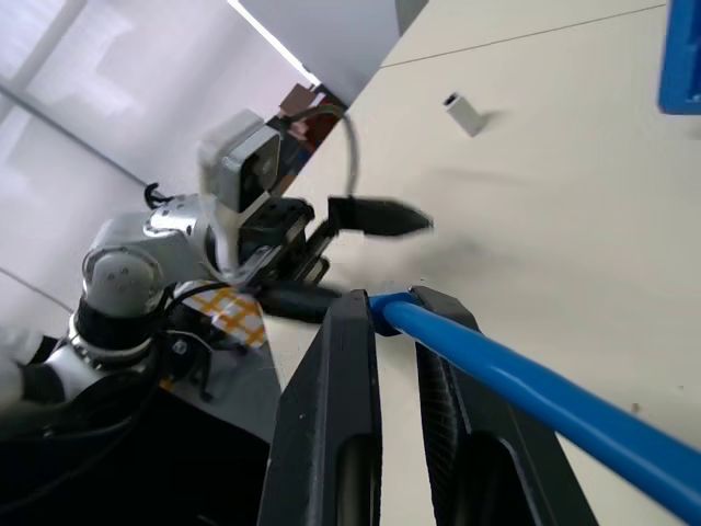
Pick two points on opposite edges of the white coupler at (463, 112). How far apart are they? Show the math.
True size ≈ 4.1 cm
Endpoints: (448, 97), (480, 129)
Apparent size = √((480 − 448)² + (129 − 97)²) = 45 px
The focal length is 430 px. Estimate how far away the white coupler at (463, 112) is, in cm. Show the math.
Distance = focal length × true size / apparent size = 430 × 4.1 / 45 = 39.2 cm
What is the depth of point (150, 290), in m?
0.312
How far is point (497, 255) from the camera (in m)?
0.282
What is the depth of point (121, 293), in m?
0.306
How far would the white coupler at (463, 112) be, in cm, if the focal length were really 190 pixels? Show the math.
Distance = focal length × true size / apparent size = 190 × 4.1 / 45 = 17.3 cm
